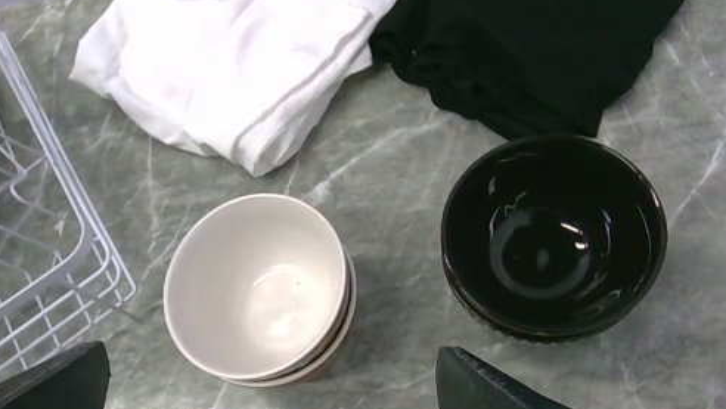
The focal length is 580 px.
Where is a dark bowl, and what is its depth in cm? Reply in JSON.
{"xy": [554, 226], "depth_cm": 34.7}
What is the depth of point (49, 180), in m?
0.532
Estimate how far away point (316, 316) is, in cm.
37.7
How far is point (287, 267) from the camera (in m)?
0.388
